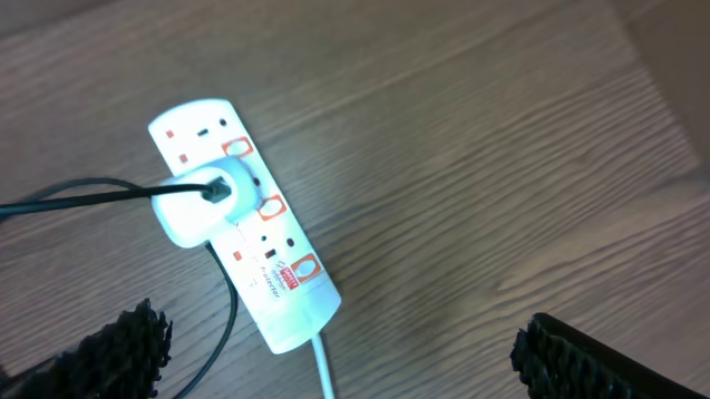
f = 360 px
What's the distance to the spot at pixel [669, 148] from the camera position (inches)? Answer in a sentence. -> The z-distance from the camera to the spot at pixel [669, 148] is 14.5 in.
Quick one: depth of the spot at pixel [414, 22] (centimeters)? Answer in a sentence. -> From the lens, the spot at pixel [414, 22] is about 35.0 cm away.
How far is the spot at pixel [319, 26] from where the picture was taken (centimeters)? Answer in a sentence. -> Along the camera's viewing axis, the spot at pixel [319, 26] is 33.7 cm out.
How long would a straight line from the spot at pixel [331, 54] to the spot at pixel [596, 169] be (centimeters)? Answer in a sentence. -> From the spot at pixel [331, 54] to the spot at pixel [596, 169] it is 28.2 cm.
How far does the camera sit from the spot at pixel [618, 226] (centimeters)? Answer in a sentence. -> Relative to the camera, the spot at pixel [618, 226] sits at a depth of 35.1 cm.
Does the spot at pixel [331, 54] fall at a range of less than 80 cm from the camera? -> Yes
